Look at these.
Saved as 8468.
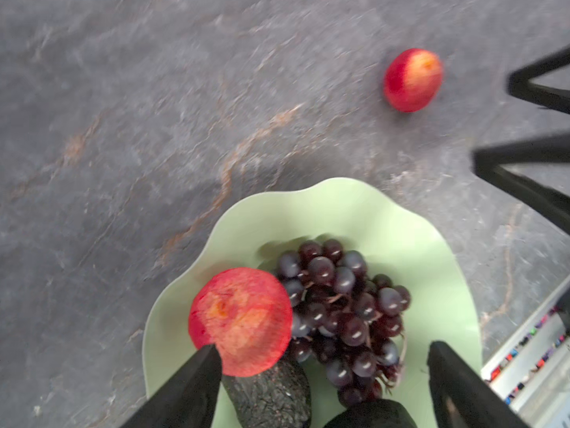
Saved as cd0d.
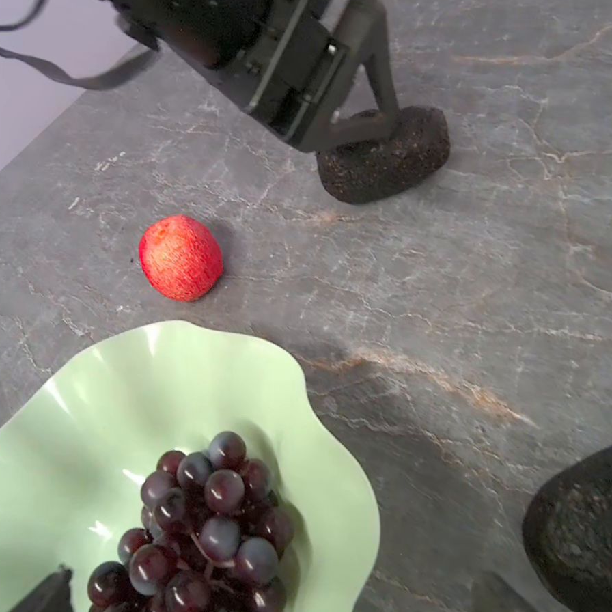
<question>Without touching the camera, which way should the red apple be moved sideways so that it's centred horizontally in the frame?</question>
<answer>right</answer>
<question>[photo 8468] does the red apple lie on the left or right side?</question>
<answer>right</answer>
